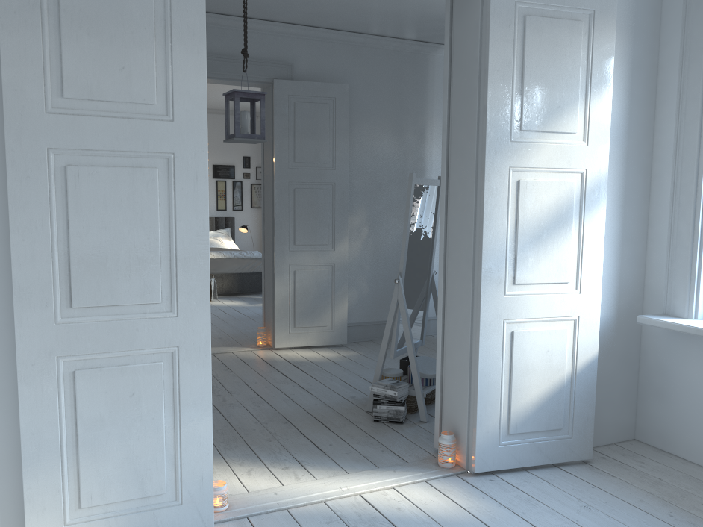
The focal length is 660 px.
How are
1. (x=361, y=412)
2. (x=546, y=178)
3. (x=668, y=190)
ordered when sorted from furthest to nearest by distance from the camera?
(x=361, y=412)
(x=668, y=190)
(x=546, y=178)

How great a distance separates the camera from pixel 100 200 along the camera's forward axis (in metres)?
2.34

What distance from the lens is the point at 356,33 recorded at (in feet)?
19.4

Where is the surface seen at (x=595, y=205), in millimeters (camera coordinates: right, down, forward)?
(1188, -282, 3215)

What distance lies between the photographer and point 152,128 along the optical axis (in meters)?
2.40

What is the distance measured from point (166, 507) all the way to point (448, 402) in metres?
1.48

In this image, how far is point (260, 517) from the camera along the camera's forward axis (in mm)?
2755

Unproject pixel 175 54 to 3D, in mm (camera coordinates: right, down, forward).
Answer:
(-633, -750, 2408)

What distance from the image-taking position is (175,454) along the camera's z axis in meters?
2.54

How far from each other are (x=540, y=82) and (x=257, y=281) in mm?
6770

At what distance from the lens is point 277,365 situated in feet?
17.6

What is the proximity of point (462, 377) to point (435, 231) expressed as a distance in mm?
1353

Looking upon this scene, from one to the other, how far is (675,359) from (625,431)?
518mm

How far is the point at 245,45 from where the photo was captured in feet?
14.4

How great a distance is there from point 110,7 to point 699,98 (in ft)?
8.83

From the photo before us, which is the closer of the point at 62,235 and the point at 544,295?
the point at 62,235

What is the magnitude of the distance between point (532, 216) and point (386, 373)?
1507mm

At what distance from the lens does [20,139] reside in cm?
222

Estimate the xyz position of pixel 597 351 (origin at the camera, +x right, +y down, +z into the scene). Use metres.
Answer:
(1.24, 0.44, 3.30)

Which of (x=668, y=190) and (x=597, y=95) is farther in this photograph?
(x=668, y=190)

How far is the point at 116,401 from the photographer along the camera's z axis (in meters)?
2.42

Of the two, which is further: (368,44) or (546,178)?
(368,44)

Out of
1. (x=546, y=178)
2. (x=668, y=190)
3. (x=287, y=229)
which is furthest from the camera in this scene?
(x=287, y=229)
